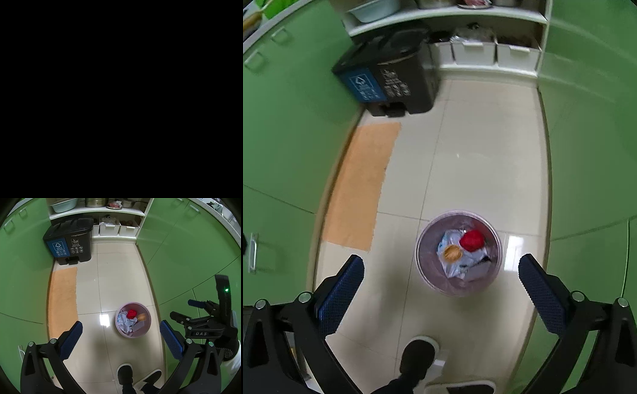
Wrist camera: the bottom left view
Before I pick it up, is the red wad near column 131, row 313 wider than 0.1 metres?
No.
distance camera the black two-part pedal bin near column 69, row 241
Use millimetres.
533 millimetres, roughly.
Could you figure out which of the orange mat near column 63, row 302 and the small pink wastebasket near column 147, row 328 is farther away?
The orange mat is further.
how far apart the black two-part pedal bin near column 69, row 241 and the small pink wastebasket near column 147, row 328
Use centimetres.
Estimated: 80.6 centimetres.
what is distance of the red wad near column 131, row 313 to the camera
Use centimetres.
About 60.6 centimetres.
